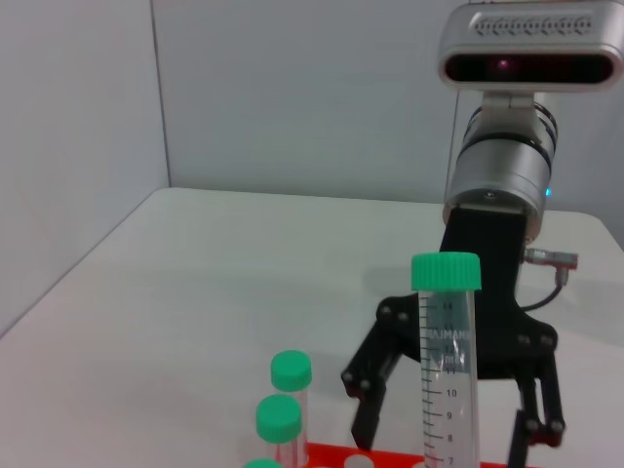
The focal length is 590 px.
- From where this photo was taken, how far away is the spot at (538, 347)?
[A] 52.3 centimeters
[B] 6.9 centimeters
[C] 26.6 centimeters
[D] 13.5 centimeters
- C
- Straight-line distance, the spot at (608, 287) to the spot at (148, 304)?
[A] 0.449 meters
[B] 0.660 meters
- A
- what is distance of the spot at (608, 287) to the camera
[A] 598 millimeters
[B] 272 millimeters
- A
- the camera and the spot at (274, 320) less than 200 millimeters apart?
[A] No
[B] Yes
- A
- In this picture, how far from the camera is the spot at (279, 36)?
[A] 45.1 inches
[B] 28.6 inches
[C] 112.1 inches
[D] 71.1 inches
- B
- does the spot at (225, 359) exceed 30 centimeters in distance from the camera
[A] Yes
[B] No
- A
